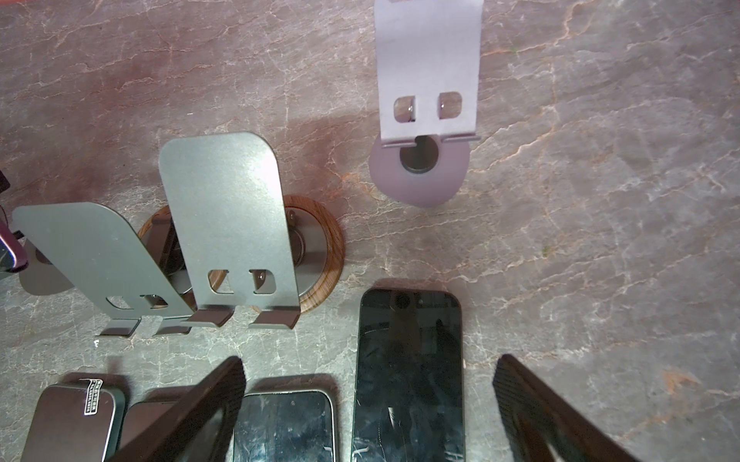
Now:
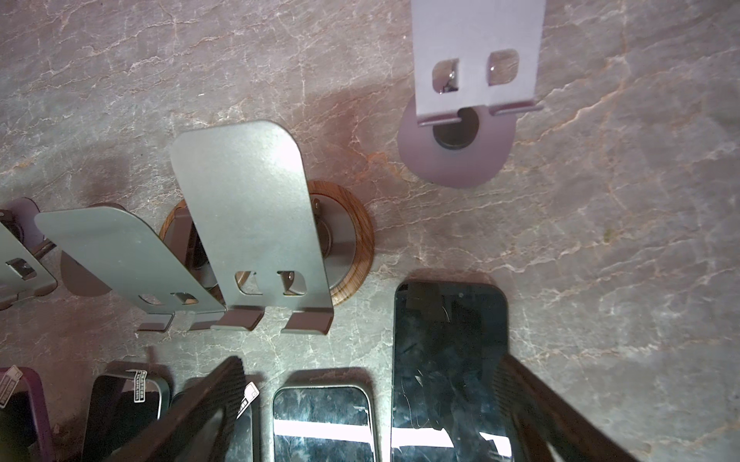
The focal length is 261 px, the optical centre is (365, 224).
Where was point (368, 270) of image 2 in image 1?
[337, 278]
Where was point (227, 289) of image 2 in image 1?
[200, 289]
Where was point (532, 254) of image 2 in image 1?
[483, 266]
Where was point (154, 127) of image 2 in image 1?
[139, 140]
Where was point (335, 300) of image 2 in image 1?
[305, 307]
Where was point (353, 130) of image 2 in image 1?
[329, 153]
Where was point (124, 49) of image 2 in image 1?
[118, 69]
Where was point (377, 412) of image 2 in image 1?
[340, 418]
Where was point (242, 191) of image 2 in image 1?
[222, 193]
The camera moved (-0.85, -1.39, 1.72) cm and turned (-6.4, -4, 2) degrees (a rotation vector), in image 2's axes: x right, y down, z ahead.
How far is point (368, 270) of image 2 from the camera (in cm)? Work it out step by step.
In image 1: (337, 278)
Lens distortion: small
Corrected for the turn = (337, 278) rotated by (6.4, 4, -2) degrees = (357, 249)
Disparity in y = 249 - 270 = -21 px
Pixels from centre = 249 - 224 = 25 px
Depth = (focal length * move down - pixels from centre * move ahead) / disparity = (261 * (-1.39) - 25 * 1.72) / (-21) = (-362.79 - 43) / (-21) = -405.79 / (-21) = 19.3 cm
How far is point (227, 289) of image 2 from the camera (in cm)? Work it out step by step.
In image 1: (200, 289)
Lens distortion: small
Corrected for the turn = (200, 289) rotated by (6.4, 4, -2) degrees = (229, 262)
Disparity in y = 262 - 289 = -27 px
Pixels from centre = 262 - 224 = 38 px
Depth = (focal length * move down - pixels from centre * move ahead) / disparity = (261 * (-1.39) - 38 * 1.72) / (-27) = (-362.79 - 65.36) / (-27) = -428.15 / (-27) = 15.9 cm
